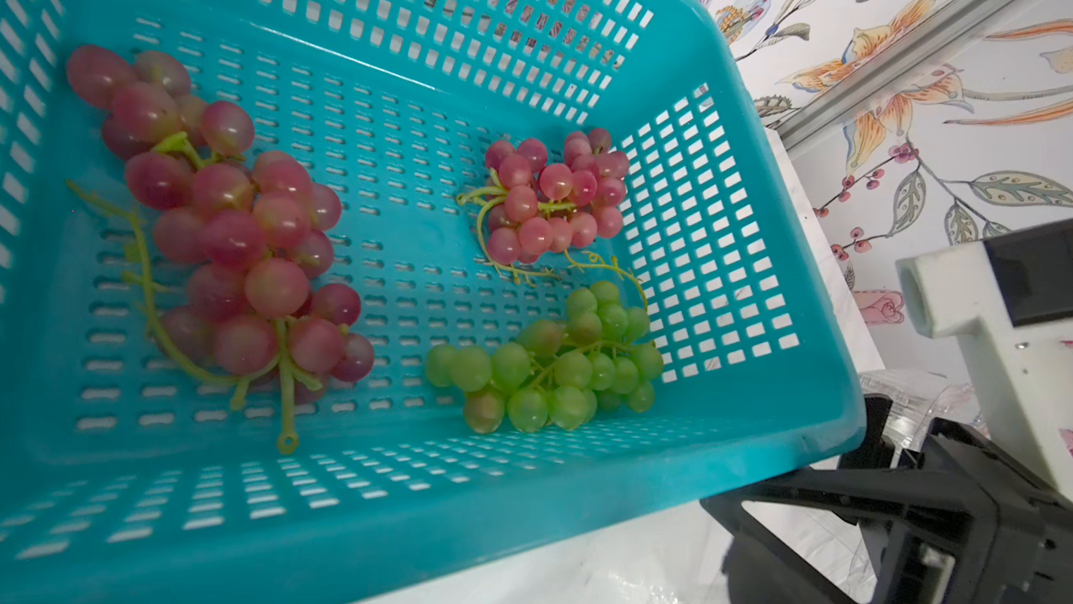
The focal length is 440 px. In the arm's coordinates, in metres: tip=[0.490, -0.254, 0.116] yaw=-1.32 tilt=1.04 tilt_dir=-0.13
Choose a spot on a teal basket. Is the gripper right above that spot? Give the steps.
Teal basket: pixel (115, 527)
Where the gripper would land: (513, 566)
Offset right in the image: about -0.074 m
Offset up in the image: about 0.006 m
Image right, in the arm's axes = (cos(yaw), sin(yaw)) = (cos(-1.32), sin(-1.32)) = (0.248, -0.969)
Image up, in the arm's axes = (-sin(yaw), cos(yaw)) = (0.969, 0.248)
Move = offset right * image right + offset up * image up = -0.074 * (0.248, -0.969) + 0.006 * (0.969, 0.248) = (-0.013, 0.073) m
New position = tip + move = (0.490, -0.254) + (-0.013, 0.073) = (0.477, -0.181) m
Distance to move = sqrt((-0.013)^2 + 0.073^2) = 0.074 m
Lined up (within 0.02 m)? 0.074 >= 0.02, so no
